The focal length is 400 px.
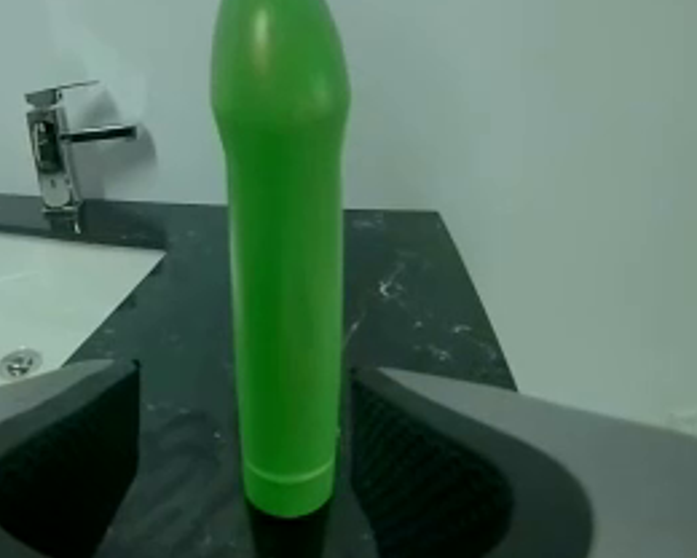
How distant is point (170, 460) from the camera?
7.64 inches

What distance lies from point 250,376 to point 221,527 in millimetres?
89

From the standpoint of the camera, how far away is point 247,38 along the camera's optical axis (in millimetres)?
88

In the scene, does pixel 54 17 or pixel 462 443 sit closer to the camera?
pixel 462 443

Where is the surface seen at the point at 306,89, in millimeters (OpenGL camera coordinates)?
(-9, 46, -92)

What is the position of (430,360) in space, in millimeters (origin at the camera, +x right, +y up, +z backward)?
(53, -53, -274)

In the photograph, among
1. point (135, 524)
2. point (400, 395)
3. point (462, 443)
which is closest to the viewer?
point (462, 443)

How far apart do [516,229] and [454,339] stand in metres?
0.287

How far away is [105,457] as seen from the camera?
0.090 meters

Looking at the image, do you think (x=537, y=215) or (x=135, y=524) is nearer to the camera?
(x=135, y=524)

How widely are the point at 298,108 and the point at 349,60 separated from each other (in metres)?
0.385

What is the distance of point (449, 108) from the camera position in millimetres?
447

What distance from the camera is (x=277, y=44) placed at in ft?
0.290

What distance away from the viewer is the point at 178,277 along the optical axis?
13.84 inches

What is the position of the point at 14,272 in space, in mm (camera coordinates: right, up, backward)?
(-367, -12, -363)

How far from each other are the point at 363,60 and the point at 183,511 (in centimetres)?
44.1

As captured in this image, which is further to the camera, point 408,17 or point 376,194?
point 376,194

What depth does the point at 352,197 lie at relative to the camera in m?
0.500

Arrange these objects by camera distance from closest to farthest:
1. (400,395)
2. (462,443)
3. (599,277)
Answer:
1. (462,443)
2. (400,395)
3. (599,277)

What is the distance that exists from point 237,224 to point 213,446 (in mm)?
146

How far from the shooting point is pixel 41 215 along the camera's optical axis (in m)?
0.448

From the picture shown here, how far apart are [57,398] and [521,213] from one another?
527 mm

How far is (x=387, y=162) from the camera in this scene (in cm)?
48.0
